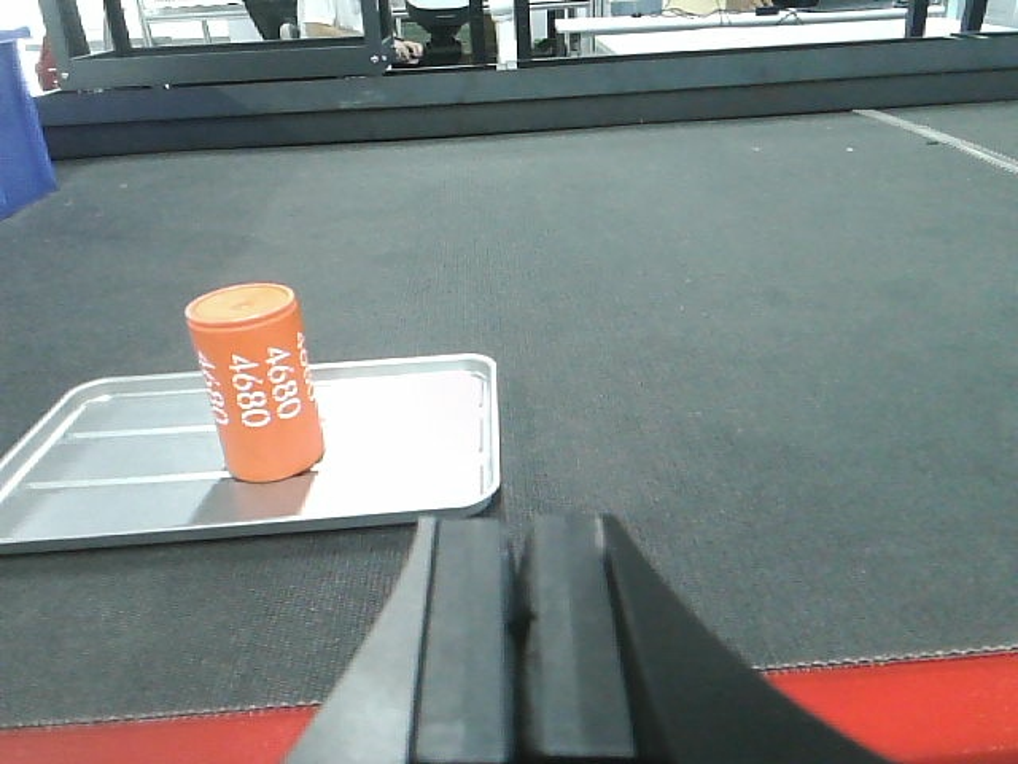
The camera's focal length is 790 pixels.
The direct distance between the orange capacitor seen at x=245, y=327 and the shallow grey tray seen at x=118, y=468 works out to 11.1 cm.
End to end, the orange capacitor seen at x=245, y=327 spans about 9.1 cm.
